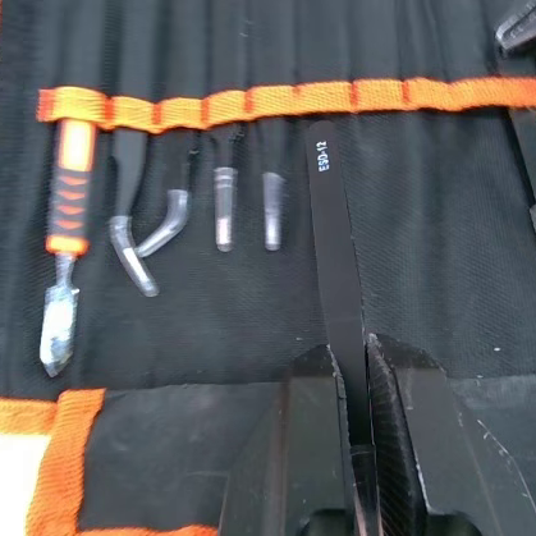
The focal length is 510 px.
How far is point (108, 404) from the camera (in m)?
0.139
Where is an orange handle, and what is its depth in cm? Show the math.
Pixel: (77, 134)
Edge pixels: (53, 185), (89, 188)
Apparent size = √((89 − 53)² + (188 − 185)²) = 36 px
Physical size ≈ 1.0 cm
Distance = focal length × physical size / apparent size = 510 × 1.0 / 36 = 14.2 cm
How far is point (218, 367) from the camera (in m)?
0.142
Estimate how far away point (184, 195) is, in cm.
15.5
